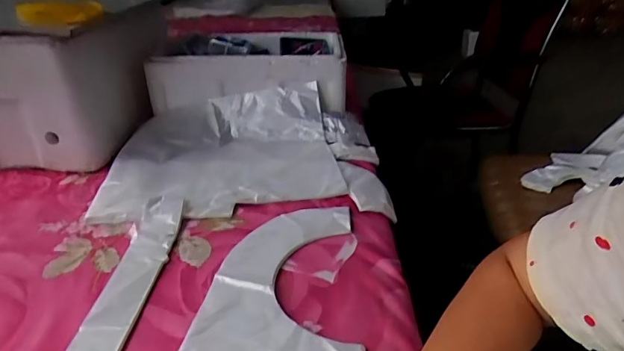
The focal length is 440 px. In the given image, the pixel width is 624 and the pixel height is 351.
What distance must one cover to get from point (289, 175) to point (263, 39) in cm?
52.3

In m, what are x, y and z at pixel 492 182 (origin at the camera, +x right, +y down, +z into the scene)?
(0.434, 0.017, 1.069)

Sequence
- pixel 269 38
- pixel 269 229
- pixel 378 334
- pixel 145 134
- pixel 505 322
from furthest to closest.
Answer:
pixel 269 38 > pixel 145 134 > pixel 269 229 > pixel 378 334 > pixel 505 322

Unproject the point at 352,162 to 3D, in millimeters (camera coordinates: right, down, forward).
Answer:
(73, -23, 796)

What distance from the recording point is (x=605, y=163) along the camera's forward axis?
41.04 inches

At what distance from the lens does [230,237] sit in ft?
2.043

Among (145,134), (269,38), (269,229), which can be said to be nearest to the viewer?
(269,229)

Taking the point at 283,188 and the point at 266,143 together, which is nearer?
the point at 283,188

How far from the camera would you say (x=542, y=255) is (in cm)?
33.7

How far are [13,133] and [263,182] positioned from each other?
420mm

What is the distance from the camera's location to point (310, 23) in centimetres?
221.4

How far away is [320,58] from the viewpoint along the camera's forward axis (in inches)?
33.88

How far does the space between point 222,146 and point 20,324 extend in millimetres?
420

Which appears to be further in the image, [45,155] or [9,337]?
[45,155]

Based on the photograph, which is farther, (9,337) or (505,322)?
(9,337)

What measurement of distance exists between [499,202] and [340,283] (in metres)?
0.622

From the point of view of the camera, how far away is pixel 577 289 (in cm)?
30.8

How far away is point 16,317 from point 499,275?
0.515 meters

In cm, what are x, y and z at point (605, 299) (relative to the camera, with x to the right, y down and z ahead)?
(19.3, 8.1, 29.1)

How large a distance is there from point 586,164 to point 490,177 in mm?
233

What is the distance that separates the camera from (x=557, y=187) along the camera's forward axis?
1.016 metres

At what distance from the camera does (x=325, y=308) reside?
505mm

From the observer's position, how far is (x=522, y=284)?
14.10 inches
